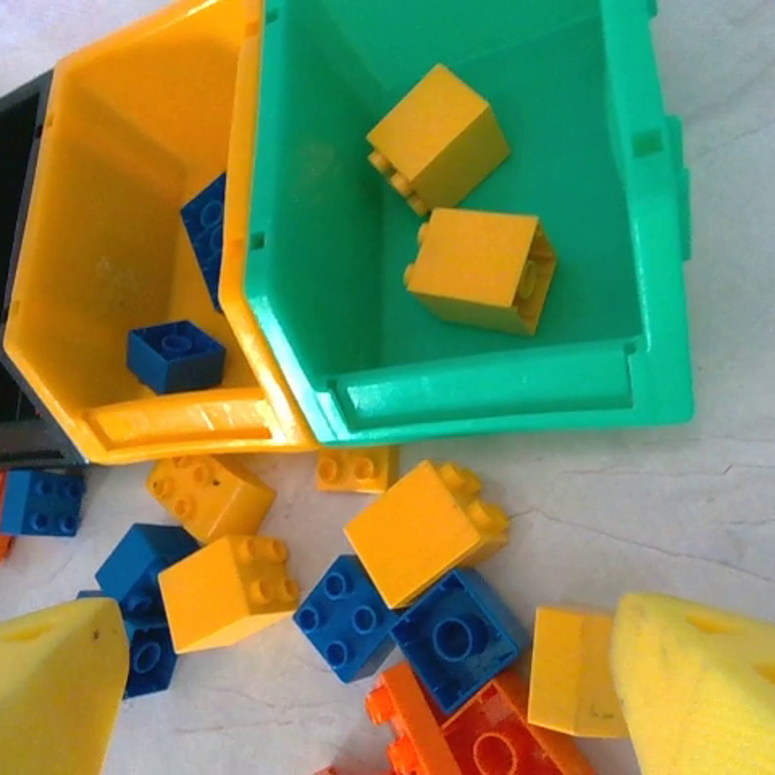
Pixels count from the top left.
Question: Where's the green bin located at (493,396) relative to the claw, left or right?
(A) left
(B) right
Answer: B

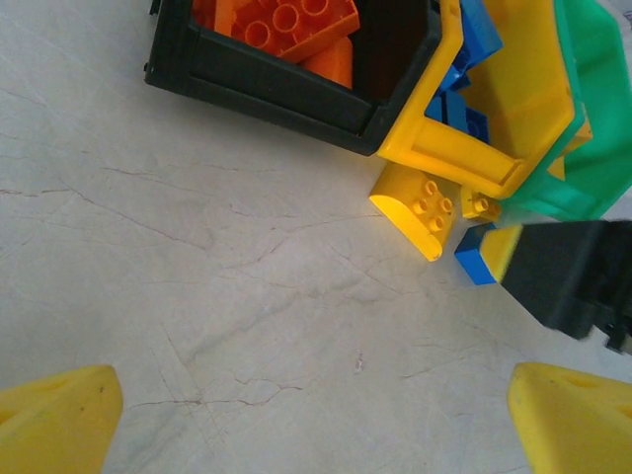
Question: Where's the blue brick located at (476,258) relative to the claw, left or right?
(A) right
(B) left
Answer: A

